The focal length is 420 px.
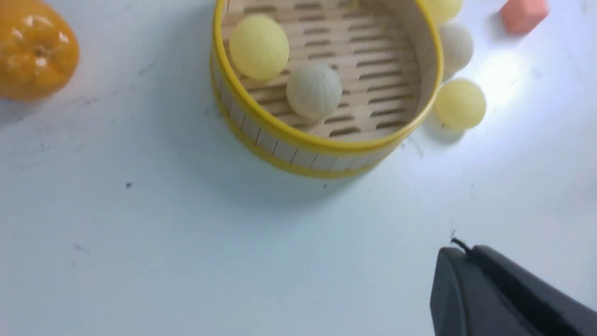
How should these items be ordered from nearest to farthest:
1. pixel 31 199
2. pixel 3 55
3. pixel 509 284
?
1. pixel 509 284
2. pixel 3 55
3. pixel 31 199

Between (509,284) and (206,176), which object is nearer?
(509,284)

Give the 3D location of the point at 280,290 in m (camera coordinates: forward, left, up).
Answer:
(0.363, 0.018, -0.101)

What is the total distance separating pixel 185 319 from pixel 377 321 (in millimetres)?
164

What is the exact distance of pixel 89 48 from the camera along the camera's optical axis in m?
0.399

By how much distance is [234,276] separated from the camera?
1.178 ft

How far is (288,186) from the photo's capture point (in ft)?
1.314

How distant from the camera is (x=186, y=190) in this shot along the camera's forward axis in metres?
0.376

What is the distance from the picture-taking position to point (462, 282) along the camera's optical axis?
9.6cm

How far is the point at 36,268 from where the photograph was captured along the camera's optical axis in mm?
327

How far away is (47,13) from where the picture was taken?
1.091 ft

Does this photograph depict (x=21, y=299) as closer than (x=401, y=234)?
Yes

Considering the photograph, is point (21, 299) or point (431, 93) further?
point (431, 93)

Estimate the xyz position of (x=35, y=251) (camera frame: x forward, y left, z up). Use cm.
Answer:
(33.1, 20.7, -6.1)

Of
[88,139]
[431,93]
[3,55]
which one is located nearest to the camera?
[3,55]

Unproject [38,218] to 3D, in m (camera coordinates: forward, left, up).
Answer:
(0.340, 0.211, -0.036)

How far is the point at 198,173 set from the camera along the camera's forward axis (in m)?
0.384

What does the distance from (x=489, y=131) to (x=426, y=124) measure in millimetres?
78

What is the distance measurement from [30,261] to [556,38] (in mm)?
642

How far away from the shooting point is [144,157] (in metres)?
0.378

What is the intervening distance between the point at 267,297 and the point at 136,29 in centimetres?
28.7

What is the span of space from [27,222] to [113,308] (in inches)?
3.86

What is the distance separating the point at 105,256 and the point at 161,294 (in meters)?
0.054
